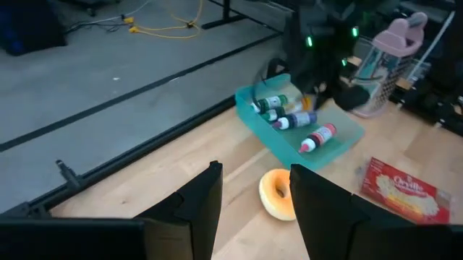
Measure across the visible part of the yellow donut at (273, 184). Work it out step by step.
Physical size ≈ 8.9 cm
Edges: (272, 170), (279, 219)
Size in pixels = √((279 - 272)² + (219 - 170)²) = 49 px
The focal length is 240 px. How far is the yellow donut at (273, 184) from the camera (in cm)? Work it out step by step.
Depth = focal length · physical size / size in pixels = 240 · 8.9 / 49 = 43.6 cm
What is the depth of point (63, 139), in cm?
156.7
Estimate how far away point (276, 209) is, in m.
0.400
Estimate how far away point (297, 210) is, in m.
0.094
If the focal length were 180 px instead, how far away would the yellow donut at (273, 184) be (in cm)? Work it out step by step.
Depth = focal length · physical size / size in pixels = 180 · 8.9 / 49 = 32.7 cm
